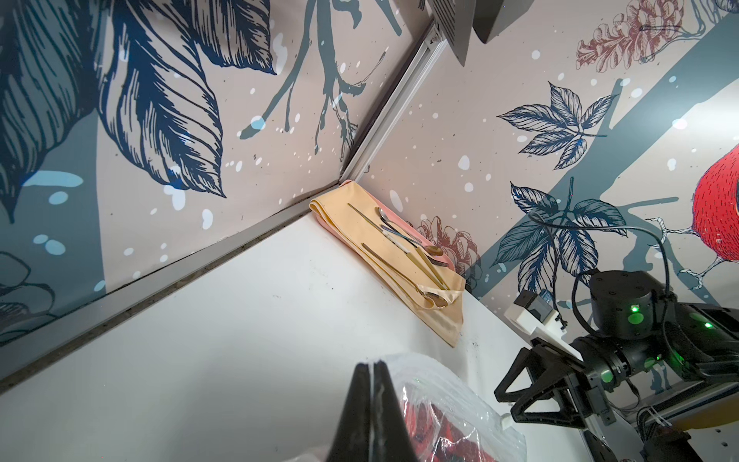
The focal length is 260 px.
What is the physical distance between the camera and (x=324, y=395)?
28.6 cm

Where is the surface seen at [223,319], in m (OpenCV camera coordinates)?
(-0.156, 0.095, 0.280)

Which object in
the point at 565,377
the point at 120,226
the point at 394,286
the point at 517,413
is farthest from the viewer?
the point at 394,286

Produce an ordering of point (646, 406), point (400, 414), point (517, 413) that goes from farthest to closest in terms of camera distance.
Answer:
point (646, 406) > point (517, 413) > point (400, 414)

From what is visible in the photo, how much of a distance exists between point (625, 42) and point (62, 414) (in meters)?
0.924

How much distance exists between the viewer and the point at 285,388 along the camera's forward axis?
267mm

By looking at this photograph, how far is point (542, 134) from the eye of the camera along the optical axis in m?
0.607

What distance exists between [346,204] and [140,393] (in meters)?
0.473

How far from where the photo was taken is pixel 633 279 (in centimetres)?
32.5

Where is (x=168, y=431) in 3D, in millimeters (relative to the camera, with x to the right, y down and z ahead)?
(-153, 147, 197)

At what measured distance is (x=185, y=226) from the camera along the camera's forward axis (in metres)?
0.311

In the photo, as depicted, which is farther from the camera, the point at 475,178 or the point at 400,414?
the point at 475,178

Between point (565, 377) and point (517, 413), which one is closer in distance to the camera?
point (565, 377)

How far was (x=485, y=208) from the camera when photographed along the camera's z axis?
698mm

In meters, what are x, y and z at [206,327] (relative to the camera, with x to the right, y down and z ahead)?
(-0.165, 0.097, 0.264)

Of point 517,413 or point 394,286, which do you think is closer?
point 517,413

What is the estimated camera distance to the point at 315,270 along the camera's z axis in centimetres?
41.4

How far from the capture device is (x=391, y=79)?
65.5 cm

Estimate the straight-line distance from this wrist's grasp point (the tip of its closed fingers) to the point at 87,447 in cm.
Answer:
21.8

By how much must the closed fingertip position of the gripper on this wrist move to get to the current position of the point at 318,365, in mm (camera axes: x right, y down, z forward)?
(-59, 104, 211)

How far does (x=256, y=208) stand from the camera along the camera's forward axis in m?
0.432

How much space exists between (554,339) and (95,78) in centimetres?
49.7

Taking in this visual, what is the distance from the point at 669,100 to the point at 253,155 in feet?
2.642

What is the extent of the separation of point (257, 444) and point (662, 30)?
2.922 feet

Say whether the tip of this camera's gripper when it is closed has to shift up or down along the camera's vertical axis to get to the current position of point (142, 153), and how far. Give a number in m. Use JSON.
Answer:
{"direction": "up", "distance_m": 0.109}

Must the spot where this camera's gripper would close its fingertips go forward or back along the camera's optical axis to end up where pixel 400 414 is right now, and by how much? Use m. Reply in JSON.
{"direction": "back", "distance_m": 0.025}

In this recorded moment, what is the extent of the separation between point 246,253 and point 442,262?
540mm
